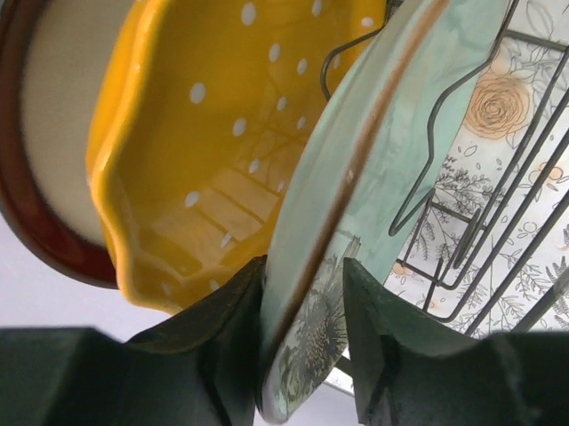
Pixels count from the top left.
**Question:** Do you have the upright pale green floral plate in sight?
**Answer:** Yes.

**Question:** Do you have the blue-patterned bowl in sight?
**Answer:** No.

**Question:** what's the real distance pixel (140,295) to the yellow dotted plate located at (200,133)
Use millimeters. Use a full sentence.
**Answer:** A straight line from pixel (140,295) to the yellow dotted plate located at (200,133) would be 66 mm long.

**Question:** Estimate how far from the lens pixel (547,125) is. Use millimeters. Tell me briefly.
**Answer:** Pixel (547,125) lies at roughly 205 mm from the camera.

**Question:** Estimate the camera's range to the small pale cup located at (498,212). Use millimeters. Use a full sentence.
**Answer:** I can't find the small pale cup in this picture.

